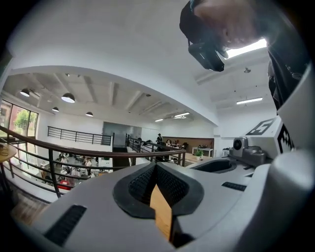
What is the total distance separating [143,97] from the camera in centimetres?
411.1

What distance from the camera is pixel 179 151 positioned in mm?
1587

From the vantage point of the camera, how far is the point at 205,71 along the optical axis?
1.879 metres

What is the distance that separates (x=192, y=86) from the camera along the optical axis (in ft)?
7.034

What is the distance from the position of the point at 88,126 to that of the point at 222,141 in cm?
883.9

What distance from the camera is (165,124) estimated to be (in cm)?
683.2

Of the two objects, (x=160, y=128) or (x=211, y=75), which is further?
(x=160, y=128)

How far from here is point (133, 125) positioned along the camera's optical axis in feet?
20.495

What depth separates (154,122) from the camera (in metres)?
7.091

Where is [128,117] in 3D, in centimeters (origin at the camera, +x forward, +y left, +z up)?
(609.1, 231.2, 83.0)

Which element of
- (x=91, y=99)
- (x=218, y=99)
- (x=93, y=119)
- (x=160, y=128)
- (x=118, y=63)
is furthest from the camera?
(x=160, y=128)

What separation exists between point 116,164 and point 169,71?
514.6 cm

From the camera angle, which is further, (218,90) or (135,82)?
(218,90)

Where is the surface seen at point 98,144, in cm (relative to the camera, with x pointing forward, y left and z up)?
(472.3, 435.7, -138.8)

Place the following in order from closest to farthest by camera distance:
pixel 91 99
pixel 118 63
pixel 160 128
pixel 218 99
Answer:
pixel 118 63
pixel 218 99
pixel 91 99
pixel 160 128

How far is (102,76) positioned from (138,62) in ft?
2.336

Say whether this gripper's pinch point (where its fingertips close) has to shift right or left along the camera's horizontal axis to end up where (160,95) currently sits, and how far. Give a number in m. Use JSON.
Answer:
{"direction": "right", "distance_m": 0.087}

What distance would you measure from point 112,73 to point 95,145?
5.831m

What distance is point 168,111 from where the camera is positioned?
5.378 m

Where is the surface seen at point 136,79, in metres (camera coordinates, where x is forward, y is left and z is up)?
(1.064, 0.320, 0.763)

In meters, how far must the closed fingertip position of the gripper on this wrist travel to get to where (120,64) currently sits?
1.478

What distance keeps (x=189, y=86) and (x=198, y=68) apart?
0.716 m

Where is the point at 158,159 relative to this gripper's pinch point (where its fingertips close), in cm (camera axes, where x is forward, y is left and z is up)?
(265.7, -8.3, -122.3)

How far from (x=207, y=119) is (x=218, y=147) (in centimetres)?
238.7

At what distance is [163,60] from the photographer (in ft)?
4.947

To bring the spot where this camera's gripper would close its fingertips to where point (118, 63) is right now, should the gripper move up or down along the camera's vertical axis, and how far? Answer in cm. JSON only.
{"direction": "up", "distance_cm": 108.7}
